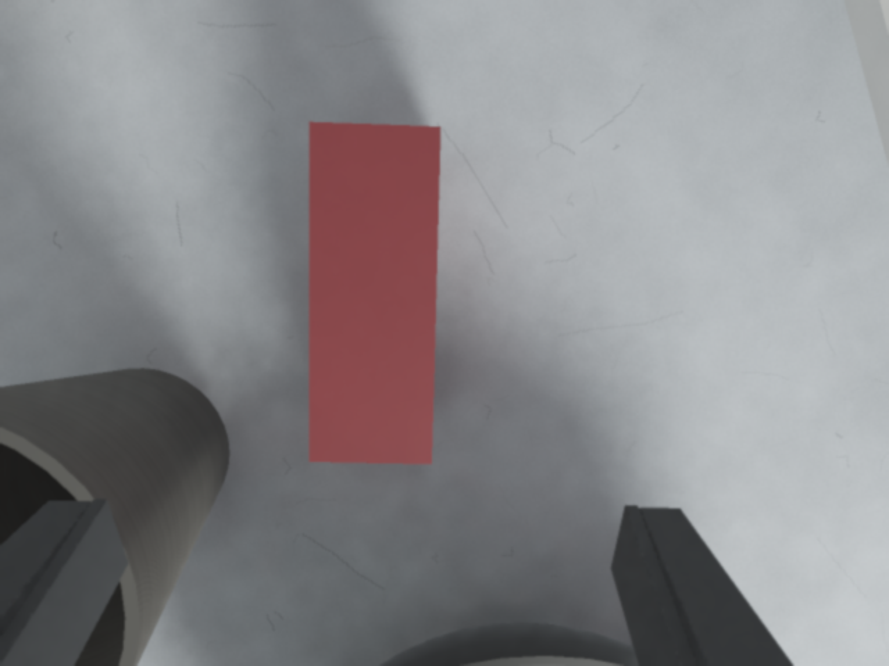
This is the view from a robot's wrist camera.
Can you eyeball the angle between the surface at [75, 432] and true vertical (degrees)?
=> 7 deg
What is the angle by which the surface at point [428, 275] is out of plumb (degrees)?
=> 90 deg
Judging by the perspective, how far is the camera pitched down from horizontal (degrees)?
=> 82 deg
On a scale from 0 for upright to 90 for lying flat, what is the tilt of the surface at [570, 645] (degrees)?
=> 11 deg
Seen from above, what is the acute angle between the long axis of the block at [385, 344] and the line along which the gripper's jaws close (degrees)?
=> 89 deg
